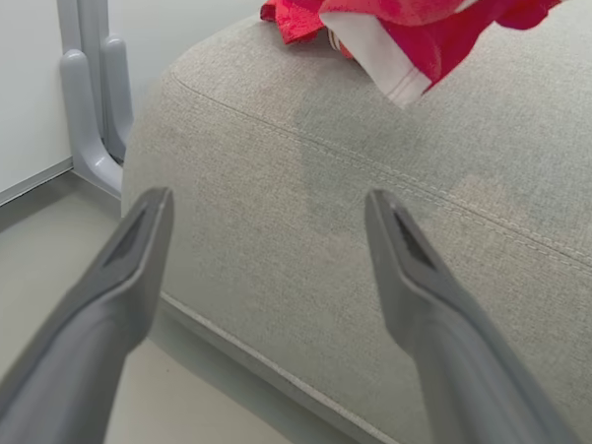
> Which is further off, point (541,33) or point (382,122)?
Point (541,33).
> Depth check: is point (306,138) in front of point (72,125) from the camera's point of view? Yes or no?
Yes.
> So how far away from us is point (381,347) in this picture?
Approx. 0.351 m.
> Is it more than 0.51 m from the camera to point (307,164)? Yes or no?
No.
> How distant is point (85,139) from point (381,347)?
Approx. 0.477 m.
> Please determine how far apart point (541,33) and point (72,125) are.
Approx. 0.552 m.
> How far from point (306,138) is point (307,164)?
Approx. 0.019 m.
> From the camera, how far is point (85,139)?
Approx. 0.619 m.
